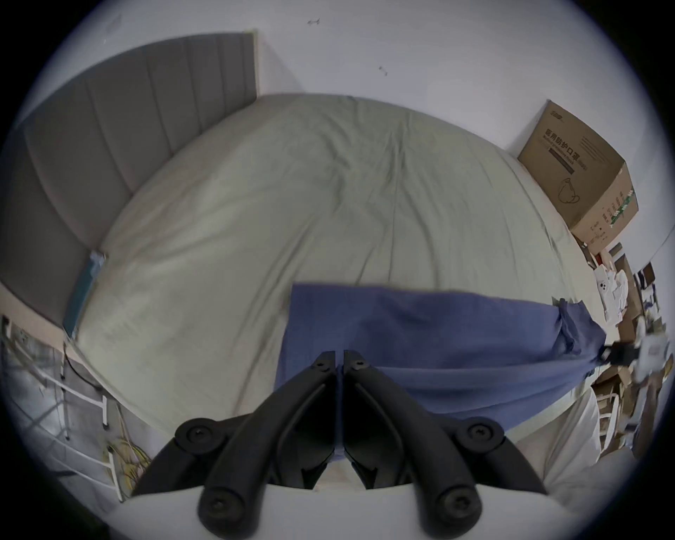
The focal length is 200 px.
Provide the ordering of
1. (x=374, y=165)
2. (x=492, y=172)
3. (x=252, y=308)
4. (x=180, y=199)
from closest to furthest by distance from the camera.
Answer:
(x=252, y=308) → (x=180, y=199) → (x=374, y=165) → (x=492, y=172)

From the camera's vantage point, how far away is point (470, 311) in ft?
0.68

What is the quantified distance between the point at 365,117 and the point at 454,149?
0.994 ft

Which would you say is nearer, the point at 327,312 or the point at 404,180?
the point at 327,312

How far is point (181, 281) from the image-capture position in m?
0.19

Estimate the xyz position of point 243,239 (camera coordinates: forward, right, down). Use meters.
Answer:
(0.227, -0.117, -0.039)

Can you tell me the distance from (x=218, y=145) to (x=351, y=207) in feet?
1.25

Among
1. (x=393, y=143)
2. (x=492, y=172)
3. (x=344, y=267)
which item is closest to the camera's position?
(x=344, y=267)

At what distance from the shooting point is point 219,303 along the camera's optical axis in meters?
0.18

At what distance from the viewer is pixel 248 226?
0.784ft

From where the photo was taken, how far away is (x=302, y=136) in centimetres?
38.9

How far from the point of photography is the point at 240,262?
8.28 inches

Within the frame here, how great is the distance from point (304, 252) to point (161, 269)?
7.53 inches

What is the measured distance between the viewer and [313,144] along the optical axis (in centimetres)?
36.7

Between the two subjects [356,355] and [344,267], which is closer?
[356,355]

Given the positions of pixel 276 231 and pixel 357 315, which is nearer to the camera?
pixel 357 315

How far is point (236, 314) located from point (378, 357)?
14.5cm

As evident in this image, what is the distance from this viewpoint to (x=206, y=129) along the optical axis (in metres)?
0.44

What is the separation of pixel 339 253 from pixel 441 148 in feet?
1.68

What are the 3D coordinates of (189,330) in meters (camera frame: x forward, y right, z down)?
(0.162, -0.151, 0.061)

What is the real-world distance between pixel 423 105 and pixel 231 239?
1051 millimetres

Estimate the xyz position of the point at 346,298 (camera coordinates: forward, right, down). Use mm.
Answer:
(203, 9, 28)

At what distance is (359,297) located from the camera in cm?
20.4
